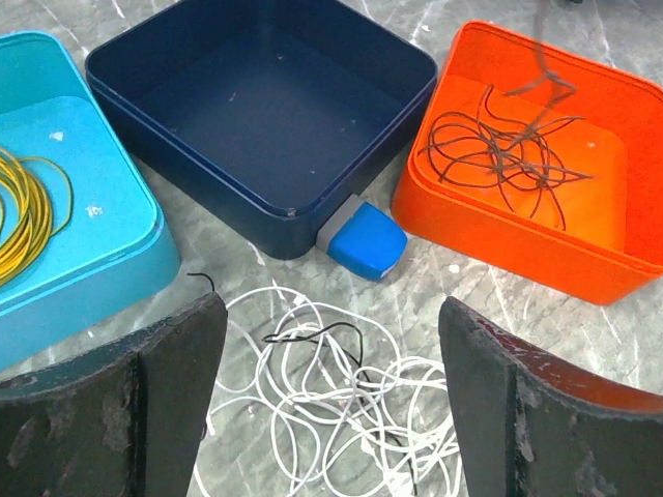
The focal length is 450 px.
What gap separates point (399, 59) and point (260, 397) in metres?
0.269

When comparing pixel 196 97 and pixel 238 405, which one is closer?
pixel 238 405

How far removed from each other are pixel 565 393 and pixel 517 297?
261mm

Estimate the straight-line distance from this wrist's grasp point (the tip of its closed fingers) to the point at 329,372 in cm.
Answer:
13.5

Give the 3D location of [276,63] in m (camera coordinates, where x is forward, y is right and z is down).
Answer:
(0.390, -0.048, -0.161)

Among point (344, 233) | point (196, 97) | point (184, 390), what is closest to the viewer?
point (184, 390)

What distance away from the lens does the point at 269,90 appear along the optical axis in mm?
375

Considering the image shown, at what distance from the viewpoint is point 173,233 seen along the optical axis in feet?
1.000

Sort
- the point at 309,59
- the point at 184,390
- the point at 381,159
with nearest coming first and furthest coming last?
the point at 184,390
the point at 381,159
the point at 309,59

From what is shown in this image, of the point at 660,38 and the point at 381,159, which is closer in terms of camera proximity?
the point at 381,159

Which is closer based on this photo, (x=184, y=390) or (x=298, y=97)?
(x=184, y=390)

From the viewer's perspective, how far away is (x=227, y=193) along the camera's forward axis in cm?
27.2

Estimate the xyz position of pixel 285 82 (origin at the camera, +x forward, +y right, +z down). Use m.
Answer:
(0.381, -0.039, -0.141)

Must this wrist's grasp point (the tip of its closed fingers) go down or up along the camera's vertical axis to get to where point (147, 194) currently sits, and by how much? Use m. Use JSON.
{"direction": "up", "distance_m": 0.048}

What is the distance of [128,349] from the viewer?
95mm

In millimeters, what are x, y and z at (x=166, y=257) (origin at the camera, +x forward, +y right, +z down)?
(265, -96, 5)

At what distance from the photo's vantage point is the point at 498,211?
274 millimetres

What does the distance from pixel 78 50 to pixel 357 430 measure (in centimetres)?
36.8

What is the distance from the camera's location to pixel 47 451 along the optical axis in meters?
0.062

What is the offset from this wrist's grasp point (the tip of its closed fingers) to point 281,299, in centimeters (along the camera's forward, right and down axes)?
(14.1, -3.2, 1.5)

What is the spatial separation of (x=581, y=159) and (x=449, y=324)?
322 millimetres

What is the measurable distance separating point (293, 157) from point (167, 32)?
130mm

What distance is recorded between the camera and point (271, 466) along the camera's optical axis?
0.244 meters

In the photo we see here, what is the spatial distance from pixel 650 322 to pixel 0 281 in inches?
16.96

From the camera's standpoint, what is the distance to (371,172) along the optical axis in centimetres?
32.3

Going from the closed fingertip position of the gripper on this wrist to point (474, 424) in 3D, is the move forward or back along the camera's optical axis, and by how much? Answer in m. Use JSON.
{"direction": "back", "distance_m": 0.045}

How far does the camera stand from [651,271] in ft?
0.882
